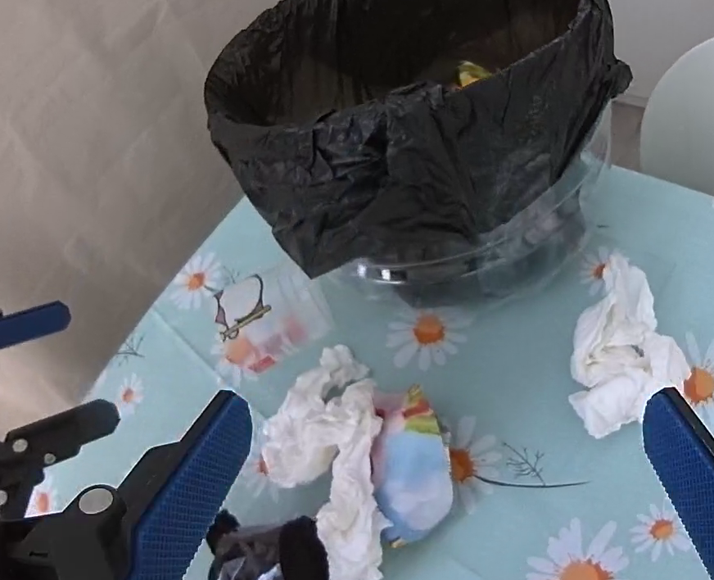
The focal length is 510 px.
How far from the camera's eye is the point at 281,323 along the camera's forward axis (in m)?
0.405

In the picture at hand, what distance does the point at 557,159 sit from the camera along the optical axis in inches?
8.45

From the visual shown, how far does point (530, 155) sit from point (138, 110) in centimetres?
55.6

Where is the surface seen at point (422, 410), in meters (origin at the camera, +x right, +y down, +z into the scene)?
(0.034, 0.065, 0.266)

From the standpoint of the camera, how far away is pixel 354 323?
377 millimetres

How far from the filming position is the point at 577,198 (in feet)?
0.859

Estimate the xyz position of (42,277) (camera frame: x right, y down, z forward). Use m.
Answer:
(-0.415, -0.009, 0.565)

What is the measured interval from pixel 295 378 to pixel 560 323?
19.3 centimetres

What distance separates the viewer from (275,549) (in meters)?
0.251

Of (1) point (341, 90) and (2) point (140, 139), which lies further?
(2) point (140, 139)

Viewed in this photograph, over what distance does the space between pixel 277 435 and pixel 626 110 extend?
4.856ft

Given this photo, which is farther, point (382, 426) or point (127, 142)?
point (127, 142)

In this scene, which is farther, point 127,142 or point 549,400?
point 127,142

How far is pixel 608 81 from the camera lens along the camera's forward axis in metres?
0.196

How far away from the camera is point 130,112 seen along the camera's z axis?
22.87 inches

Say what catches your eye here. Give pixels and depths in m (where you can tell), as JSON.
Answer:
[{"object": "crumpled white tissue", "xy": [333, 450], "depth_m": 0.279}, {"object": "black bag", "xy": [418, 103], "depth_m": 0.177}, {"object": "clear plastic cup", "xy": [271, 320]}, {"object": "black plastic wad", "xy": [271, 575], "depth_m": 0.245}, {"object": "colourful wrapper", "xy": [414, 468], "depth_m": 0.260}]

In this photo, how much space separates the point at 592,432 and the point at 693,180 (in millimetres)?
309

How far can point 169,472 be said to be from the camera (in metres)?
0.086
